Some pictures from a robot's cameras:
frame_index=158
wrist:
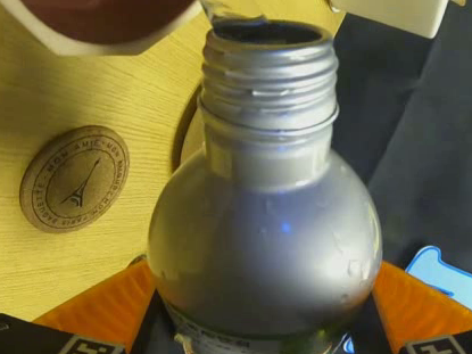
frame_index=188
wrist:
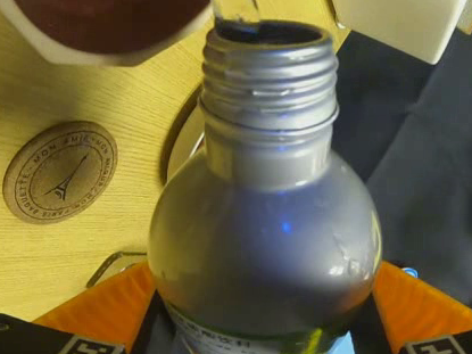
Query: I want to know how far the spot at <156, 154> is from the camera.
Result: That's 14.4 in.
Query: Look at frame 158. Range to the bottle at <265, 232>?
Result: It's roughly 3.2 in from the lens.
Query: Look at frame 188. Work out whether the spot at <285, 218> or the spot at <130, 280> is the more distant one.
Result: The spot at <130, 280> is the farther one.
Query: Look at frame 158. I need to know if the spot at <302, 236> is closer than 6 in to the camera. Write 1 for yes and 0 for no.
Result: 1
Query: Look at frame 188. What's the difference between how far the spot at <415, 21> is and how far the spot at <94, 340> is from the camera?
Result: It's 10.2 in deeper.
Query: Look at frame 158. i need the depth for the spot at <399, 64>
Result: Estimated at 24.2 in.
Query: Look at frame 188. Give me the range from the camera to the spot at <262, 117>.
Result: 2.8 in.
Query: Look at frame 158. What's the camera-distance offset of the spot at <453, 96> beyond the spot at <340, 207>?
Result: 19.8 in farther.
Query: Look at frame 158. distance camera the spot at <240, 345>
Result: Depth: 3.8 in.
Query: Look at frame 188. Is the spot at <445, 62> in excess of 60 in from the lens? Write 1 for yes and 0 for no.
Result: 0
